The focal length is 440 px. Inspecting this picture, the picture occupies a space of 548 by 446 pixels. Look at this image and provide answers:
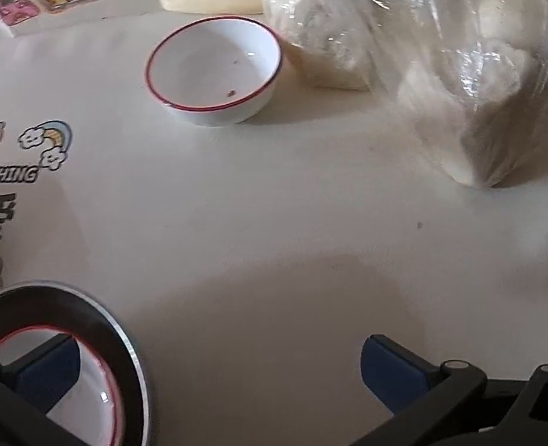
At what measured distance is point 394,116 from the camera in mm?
270

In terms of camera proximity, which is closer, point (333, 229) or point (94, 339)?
point (94, 339)

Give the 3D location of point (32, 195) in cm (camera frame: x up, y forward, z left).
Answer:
(2.0, 27.3, 16.6)

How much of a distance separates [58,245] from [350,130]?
0.197m

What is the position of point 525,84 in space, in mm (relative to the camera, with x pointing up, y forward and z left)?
(67, 184, -126)

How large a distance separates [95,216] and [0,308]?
0.301 ft

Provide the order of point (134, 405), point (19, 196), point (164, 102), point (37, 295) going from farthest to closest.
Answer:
point (19, 196)
point (164, 102)
point (37, 295)
point (134, 405)

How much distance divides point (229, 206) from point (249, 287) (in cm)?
5.1

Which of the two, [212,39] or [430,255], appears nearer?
[430,255]

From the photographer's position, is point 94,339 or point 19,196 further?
point 19,196

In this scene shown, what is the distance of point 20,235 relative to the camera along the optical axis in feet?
0.852

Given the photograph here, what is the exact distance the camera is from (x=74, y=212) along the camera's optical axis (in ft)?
0.862

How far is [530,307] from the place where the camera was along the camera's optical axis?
208 millimetres

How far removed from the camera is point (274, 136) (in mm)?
272

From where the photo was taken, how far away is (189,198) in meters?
0.259

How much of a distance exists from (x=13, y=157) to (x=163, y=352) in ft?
0.647

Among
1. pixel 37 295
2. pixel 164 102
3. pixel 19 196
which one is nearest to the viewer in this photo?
pixel 37 295

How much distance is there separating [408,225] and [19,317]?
20.9cm

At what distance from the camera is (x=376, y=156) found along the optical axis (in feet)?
0.849

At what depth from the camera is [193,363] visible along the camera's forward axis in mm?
215

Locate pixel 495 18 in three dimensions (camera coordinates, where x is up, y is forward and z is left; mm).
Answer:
(97, 176, -109)

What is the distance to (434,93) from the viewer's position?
197 millimetres
